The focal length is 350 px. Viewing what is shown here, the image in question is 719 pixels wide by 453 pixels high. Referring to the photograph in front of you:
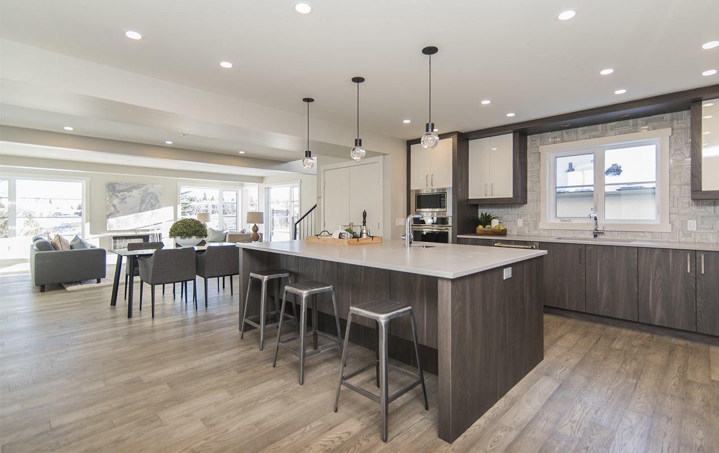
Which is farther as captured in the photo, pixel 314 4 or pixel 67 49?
pixel 67 49

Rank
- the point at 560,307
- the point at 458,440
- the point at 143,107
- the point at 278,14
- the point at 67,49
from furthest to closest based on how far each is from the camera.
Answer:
1. the point at 560,307
2. the point at 143,107
3. the point at 67,49
4. the point at 278,14
5. the point at 458,440

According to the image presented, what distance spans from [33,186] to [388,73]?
30.6 feet

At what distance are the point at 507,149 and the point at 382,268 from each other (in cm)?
363

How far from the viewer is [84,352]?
2910 mm

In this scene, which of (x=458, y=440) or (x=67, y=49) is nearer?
(x=458, y=440)

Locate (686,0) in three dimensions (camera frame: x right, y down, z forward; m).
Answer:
(1.89, -1.31, 2.00)

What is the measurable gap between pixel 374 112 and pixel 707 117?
10.9 feet

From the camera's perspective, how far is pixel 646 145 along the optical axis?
3.99m

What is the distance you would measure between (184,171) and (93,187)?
212 cm

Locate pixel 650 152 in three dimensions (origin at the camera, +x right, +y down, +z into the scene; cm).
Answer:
(334, -85, 396)

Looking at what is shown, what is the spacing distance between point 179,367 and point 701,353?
14.1 feet

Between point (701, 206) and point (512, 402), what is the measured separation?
3.33 metres

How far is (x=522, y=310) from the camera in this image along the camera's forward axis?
244cm

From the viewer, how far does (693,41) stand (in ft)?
8.05

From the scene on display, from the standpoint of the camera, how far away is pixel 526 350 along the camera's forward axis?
8.27ft

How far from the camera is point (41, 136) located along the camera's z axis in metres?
5.42

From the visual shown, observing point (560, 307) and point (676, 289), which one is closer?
point (676, 289)

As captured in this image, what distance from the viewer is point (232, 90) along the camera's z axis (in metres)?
3.44

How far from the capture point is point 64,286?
5.52 meters

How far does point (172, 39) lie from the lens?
8.09 ft

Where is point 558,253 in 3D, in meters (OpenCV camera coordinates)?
(2.33, 0.32, 4.05)

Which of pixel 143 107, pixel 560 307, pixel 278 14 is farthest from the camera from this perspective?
pixel 560 307
